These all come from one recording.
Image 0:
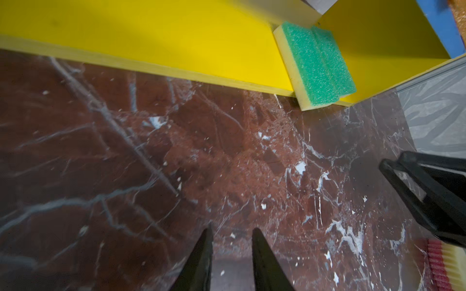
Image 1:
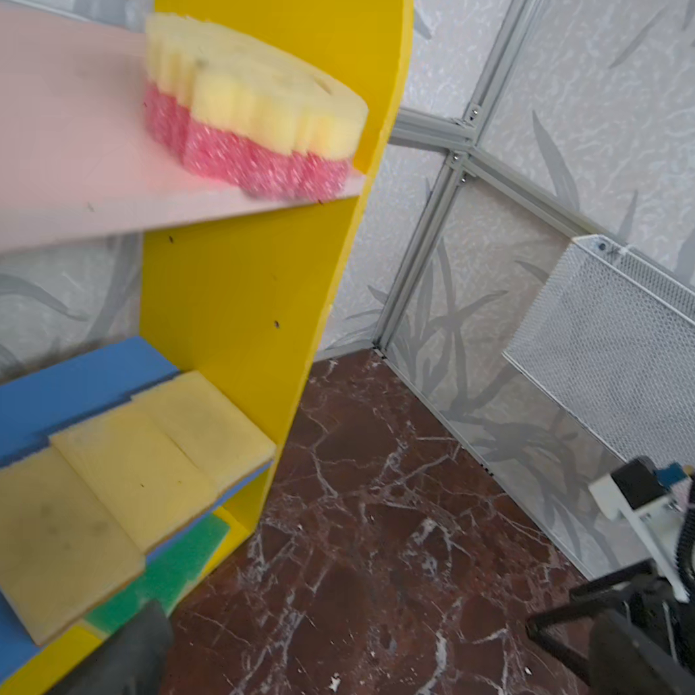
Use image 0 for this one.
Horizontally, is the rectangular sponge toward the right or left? Right
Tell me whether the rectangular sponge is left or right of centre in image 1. Left
